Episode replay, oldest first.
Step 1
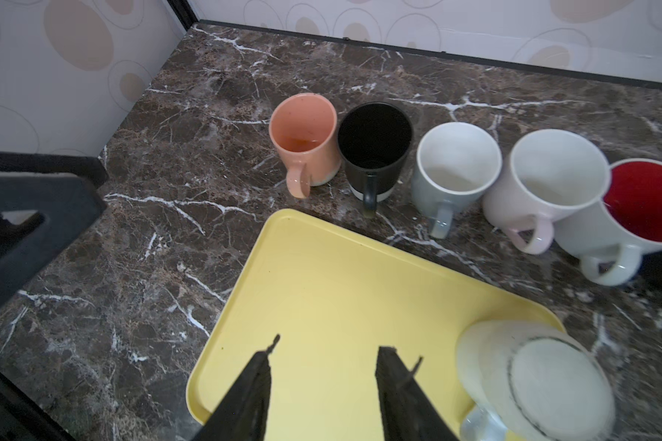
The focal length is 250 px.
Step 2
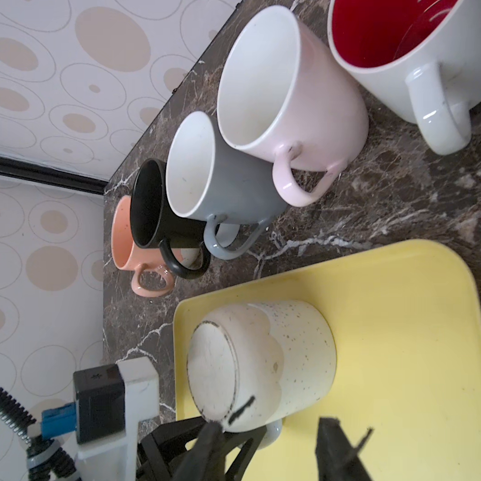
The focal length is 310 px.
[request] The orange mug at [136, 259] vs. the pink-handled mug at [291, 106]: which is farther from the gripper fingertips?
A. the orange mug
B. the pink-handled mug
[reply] A.
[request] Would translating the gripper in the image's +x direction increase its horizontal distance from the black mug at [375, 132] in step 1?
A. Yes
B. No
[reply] B.
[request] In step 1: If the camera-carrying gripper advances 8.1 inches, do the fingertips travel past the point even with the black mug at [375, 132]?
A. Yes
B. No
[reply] B.
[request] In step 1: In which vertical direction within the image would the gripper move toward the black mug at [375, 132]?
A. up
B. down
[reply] A.
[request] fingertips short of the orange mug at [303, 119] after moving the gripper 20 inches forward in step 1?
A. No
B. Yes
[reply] A.
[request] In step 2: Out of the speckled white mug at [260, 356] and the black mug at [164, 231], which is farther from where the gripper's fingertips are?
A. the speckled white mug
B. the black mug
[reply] B.
